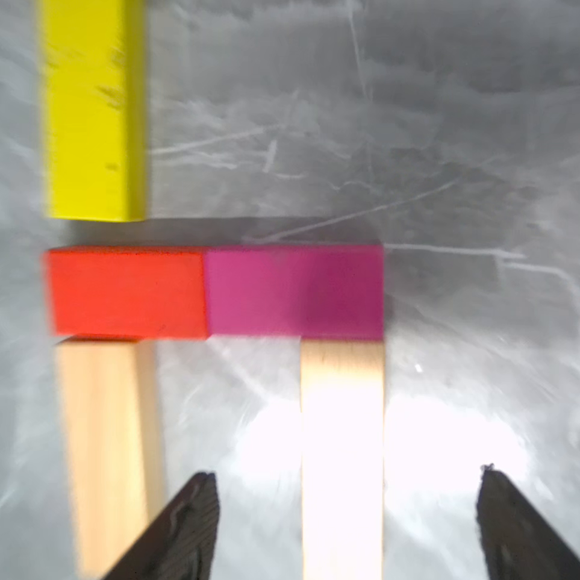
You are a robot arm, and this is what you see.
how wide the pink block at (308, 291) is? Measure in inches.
1.1 inches

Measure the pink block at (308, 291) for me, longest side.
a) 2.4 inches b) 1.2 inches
a

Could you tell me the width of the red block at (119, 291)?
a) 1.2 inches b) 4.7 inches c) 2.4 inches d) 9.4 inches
a

